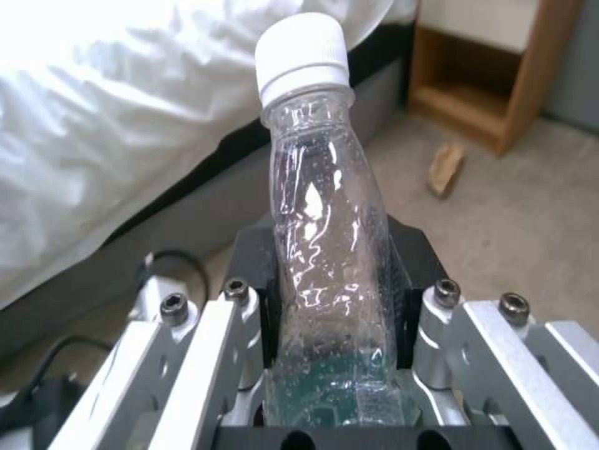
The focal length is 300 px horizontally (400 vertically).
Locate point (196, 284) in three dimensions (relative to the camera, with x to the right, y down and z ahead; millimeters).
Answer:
(-318, 134, 932)

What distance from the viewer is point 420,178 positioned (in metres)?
1.144

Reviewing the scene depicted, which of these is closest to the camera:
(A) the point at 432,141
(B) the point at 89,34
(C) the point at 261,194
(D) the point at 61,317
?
(B) the point at 89,34

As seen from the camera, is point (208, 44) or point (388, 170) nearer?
point (208, 44)

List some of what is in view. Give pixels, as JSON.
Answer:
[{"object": "clear glossy plastic bottle", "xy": [327, 250]}]

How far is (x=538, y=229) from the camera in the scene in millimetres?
939

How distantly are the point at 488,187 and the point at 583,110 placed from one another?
0.493 meters

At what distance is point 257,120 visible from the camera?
2.819 ft

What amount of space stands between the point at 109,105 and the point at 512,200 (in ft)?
3.821

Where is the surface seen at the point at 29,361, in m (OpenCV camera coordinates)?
(-0.682, 0.256, 0.764)

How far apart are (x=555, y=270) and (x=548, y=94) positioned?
2.274 feet

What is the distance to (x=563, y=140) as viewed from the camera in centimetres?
117.4

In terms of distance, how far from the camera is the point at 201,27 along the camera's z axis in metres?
0.667

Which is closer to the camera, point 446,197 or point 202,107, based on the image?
point 202,107

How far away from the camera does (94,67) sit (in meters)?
0.558

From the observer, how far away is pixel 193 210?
0.864 meters

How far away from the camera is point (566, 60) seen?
1.152m

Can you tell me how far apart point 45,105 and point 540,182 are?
4.528 ft
